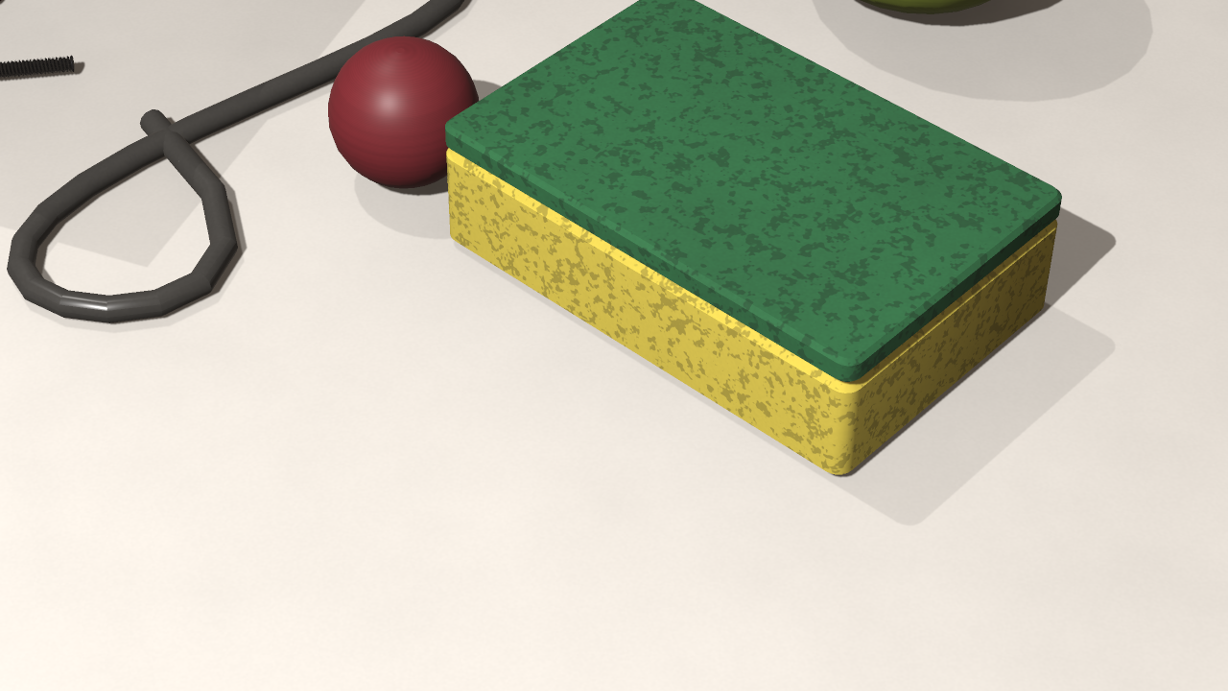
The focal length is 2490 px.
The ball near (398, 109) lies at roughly 52.4 centimetres from the camera.
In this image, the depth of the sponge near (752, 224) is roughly 49.0 centimetres.
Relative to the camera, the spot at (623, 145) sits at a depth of 50.8 centimetres.
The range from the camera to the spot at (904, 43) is 58.9 centimetres.
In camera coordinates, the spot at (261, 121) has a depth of 56.5 centimetres.
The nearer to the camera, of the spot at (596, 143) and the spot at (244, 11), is the spot at (596, 143).
